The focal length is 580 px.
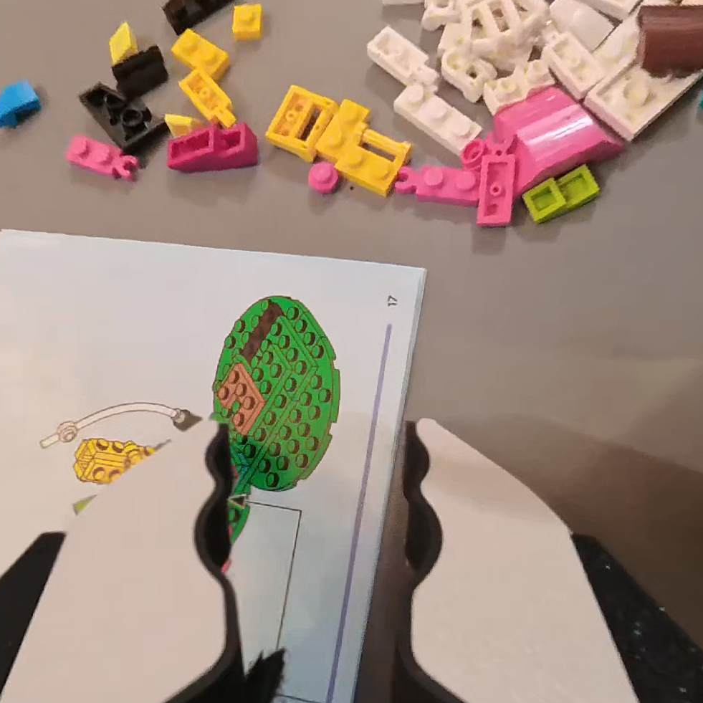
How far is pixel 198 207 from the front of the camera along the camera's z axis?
17.4 centimetres

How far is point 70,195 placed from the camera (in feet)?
0.588

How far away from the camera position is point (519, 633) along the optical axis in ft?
0.233

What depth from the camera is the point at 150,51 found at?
186mm

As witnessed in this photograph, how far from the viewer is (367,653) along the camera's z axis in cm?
12.8

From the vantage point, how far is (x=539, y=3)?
0.169 metres

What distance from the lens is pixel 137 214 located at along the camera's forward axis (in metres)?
0.175
